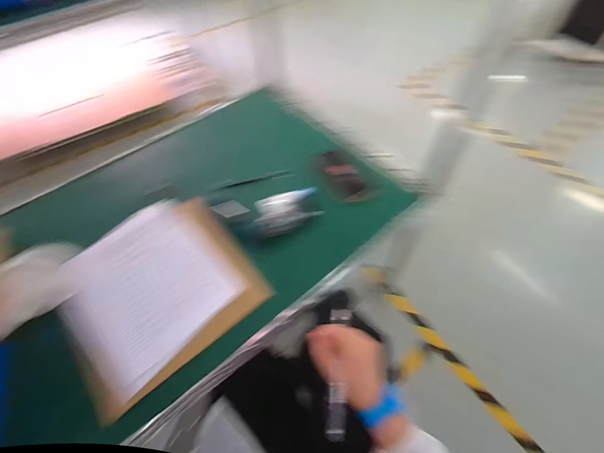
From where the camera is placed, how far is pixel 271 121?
1282 millimetres

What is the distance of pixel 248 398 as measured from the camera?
0.61m

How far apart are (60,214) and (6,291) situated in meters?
0.31

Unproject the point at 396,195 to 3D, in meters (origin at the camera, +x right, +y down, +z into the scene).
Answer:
(0.215, -0.070, 0.636)

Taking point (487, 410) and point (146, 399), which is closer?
point (146, 399)

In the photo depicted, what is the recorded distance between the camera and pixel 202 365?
0.47 meters

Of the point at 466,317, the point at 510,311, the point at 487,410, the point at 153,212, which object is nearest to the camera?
the point at 153,212

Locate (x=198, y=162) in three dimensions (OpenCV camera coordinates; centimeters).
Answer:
(-42.5, -26.1, 114.6)

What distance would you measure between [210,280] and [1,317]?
14.35 inches

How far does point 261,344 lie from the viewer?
0.49 m

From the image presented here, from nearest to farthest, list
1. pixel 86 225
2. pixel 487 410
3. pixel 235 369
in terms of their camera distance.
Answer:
1. pixel 235 369
2. pixel 86 225
3. pixel 487 410

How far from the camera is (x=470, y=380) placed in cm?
107.8

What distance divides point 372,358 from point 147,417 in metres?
0.35

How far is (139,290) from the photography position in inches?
20.54

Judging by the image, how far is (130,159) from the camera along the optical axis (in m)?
0.85

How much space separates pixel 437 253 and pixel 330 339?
1.18 metres

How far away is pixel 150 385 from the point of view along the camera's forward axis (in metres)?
0.44

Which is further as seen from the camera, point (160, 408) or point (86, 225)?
point (86, 225)

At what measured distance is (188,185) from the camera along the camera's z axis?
1.16 m

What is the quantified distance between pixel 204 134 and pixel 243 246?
28.88 inches

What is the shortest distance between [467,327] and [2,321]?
1.58m

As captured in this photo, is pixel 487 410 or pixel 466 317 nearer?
pixel 487 410

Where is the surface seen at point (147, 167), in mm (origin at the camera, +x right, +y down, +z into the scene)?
(-501, -191, 905)
